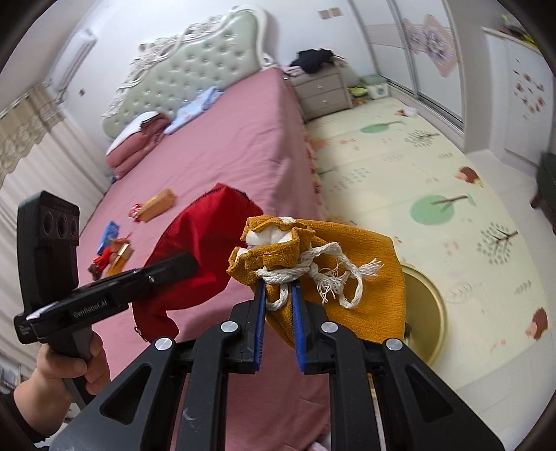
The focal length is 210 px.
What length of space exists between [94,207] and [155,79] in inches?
61.45

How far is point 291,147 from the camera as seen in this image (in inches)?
21.95

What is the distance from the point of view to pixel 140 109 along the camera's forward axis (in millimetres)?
1575

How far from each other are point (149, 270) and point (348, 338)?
141mm

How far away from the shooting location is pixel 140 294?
0.121 metres

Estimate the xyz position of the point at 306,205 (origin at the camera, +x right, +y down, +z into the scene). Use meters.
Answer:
(0.068, -0.063, 0.485)

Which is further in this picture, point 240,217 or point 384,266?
point 240,217

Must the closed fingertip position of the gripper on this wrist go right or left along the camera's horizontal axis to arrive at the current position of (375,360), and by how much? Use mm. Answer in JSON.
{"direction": "right", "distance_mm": 35}

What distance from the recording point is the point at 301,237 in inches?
4.57

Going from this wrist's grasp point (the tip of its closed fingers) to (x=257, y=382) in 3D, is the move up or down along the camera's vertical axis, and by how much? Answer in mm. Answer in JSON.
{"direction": "down", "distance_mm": 117}

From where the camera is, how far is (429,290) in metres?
0.351

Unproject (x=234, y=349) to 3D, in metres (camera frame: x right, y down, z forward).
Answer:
(-0.016, 0.043, 0.069)

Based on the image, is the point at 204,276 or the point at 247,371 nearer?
the point at 247,371

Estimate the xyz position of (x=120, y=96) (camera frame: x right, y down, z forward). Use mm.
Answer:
(-1637, -1433, 1419)

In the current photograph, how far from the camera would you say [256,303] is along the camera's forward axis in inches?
3.73

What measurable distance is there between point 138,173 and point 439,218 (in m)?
1.595

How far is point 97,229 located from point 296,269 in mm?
1330

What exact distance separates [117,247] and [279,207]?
454 mm

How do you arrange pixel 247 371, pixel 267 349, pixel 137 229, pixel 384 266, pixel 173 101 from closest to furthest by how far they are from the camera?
pixel 247 371 → pixel 384 266 → pixel 267 349 → pixel 137 229 → pixel 173 101

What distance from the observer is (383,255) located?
0.465ft

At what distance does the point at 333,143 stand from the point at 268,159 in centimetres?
98.9

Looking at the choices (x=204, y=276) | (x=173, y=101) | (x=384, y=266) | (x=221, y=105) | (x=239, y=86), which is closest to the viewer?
(x=384, y=266)

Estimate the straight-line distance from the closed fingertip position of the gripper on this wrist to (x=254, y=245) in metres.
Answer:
0.034

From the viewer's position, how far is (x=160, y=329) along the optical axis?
154mm

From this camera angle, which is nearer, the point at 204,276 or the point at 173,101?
the point at 204,276

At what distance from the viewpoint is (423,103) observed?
3.179 ft

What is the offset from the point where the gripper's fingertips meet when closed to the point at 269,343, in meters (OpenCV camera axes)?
(-0.010, 0.087, 0.085)
